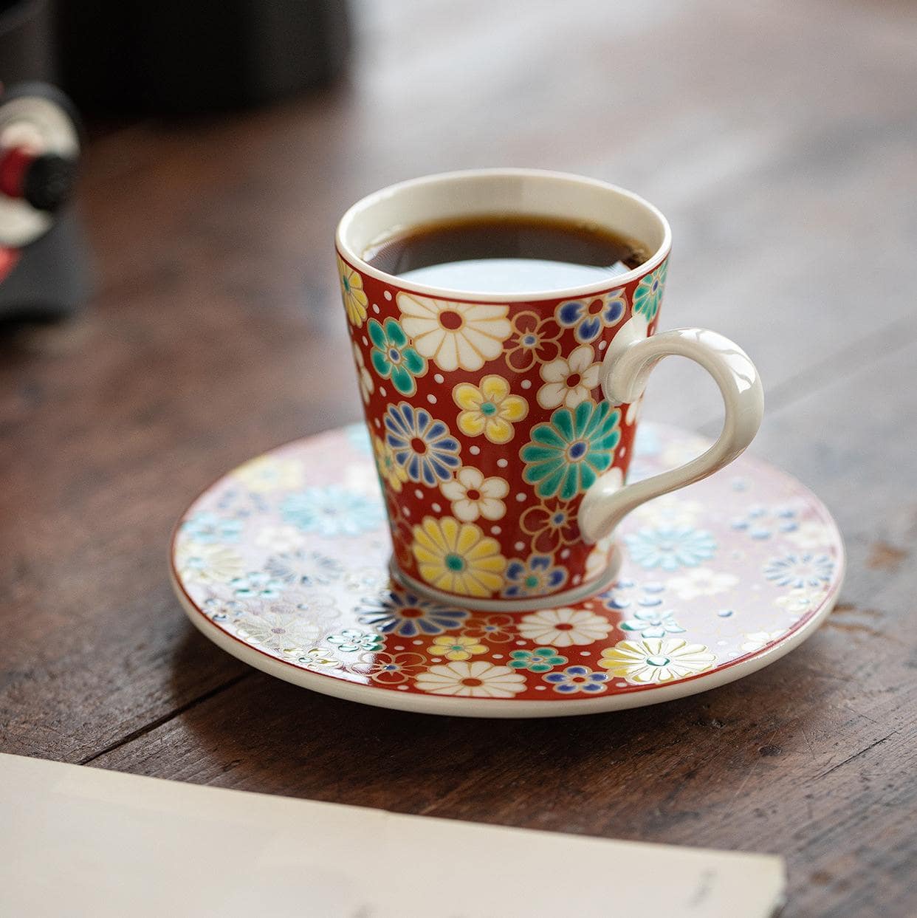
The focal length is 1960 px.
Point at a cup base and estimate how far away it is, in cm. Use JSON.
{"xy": [513, 603], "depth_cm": 45.9}
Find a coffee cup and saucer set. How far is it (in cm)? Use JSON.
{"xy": [510, 490], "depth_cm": 44.5}
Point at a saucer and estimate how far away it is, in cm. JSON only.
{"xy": [543, 661], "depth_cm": 43.2}
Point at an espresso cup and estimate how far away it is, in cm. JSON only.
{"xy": [486, 385], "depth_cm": 43.1}
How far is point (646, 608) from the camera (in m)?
0.453
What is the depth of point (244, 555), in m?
0.474
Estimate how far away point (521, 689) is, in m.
0.418
